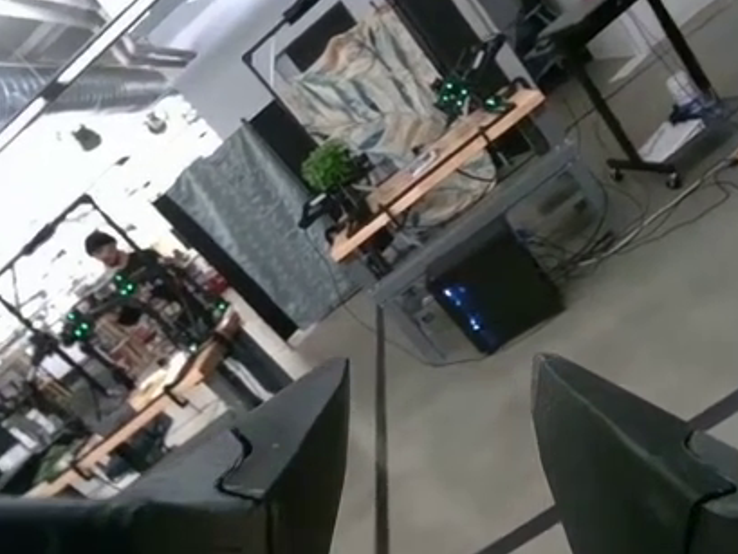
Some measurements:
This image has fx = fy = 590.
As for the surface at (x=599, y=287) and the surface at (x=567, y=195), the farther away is the surface at (x=567, y=195).
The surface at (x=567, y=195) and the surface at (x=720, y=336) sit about 5 feet from each other.
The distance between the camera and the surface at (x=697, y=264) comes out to 8 feet.
